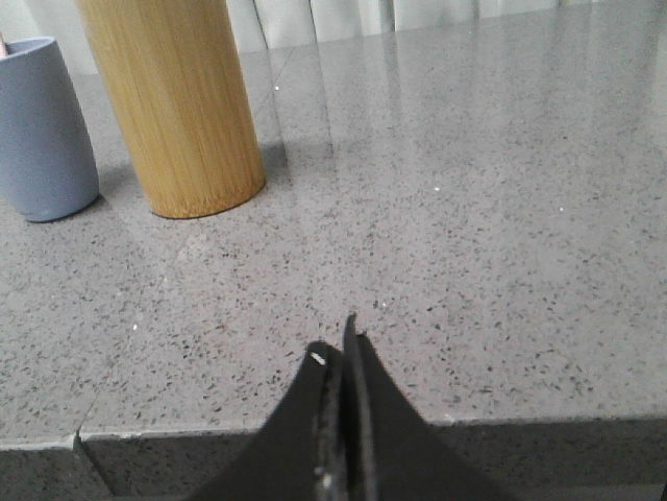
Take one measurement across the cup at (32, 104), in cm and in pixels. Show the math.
True size ≈ 12.2 cm
Opposite edges: (20, 41), (56, 219)
Apparent size = sqrt((56 - 20)^2 + (219 - 41)^2) = 182 px
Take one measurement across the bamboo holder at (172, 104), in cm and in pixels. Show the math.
True size ≈ 7.7 cm
Opposite edges: (115, 114), (243, 84)
Apparent size = sqrt((243 - 115)^2 + (114 - 84)^2) = 131 px
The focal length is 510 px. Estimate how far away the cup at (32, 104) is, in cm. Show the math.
Distance from the camera = focal length * true size / apparent size = 510 * 12.2 / 182 = 34.2 cm
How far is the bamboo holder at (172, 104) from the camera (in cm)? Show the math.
Distance from the camera = focal length * true size / apparent size = 510 * 7.7 / 131 = 30.0 cm
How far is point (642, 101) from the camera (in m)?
0.375
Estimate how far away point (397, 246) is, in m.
0.263
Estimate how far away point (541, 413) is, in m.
0.169
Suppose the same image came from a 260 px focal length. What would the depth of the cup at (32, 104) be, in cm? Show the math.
Distance from the camera = focal length * true size / apparent size = 260 * 12.2 / 182 = 17.4 cm
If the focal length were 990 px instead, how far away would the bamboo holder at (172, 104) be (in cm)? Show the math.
Distance from the camera = focal length * true size / apparent size = 990 * 7.7 / 131 = 58.2 cm
